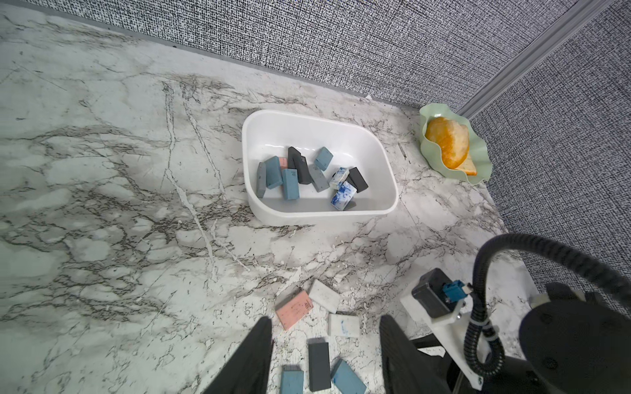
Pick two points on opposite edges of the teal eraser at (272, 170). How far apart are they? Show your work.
Real size ≈ 4.4 cm
Opposite edges: (270, 158), (275, 187)
Apparent size = √((275 − 270)² + (187 − 158)²) = 29 px
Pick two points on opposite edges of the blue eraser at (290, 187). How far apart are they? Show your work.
Real size ≈ 4.3 cm
Opposite edges: (289, 169), (291, 199)
Apparent size = √((291 − 289)² + (199 − 169)²) = 30 px
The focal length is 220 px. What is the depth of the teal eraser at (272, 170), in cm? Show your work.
Depth = focal length × real size ÷ apparent size = 220 × 4.4 ÷ 29 = 33.4 cm
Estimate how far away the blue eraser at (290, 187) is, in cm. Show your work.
Depth = focal length × real size ÷ apparent size = 220 × 4.3 ÷ 30 = 31.5 cm
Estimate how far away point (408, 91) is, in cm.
62.0
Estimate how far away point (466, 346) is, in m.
0.184
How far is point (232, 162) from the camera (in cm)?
33.1
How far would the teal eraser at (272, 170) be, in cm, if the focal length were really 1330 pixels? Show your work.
Depth = focal length × real size ÷ apparent size = 1330 × 4.4 ÷ 29 = 201.8 cm
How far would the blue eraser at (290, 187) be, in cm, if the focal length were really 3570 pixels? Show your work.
Depth = focal length × real size ÷ apparent size = 3570 × 4.3 ÷ 30 = 511.7 cm
